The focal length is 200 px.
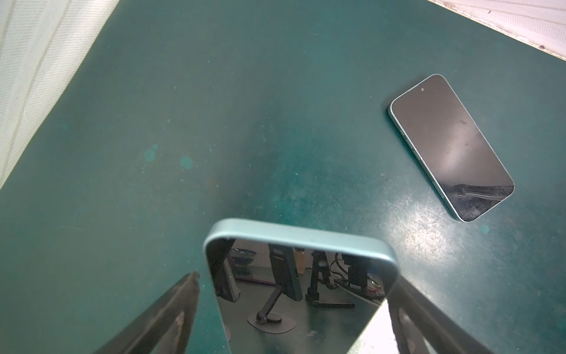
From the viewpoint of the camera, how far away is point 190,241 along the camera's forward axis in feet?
0.734

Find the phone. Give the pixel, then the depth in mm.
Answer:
(300, 242), 66 mm

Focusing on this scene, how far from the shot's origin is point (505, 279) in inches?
8.26

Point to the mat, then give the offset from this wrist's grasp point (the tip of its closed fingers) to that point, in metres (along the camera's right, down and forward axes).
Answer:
[214, 108], offset (-0.092, -0.123, 0.144)

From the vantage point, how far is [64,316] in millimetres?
219

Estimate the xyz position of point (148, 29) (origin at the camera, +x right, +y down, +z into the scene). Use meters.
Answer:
(-0.183, -0.171, 0.254)

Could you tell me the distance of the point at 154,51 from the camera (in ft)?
0.821

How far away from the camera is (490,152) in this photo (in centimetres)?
22.0

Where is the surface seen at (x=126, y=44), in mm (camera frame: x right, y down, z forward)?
(-210, -152, 253)

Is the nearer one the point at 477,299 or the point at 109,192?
the point at 477,299

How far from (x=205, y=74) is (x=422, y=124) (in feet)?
0.861

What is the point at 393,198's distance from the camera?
0.222 metres

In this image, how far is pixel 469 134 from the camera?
22.3 centimetres

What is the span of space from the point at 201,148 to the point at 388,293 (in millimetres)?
223

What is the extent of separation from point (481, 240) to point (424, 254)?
0.064 m

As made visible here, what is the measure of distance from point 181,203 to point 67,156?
6.04 inches

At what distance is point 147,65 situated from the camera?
248 mm
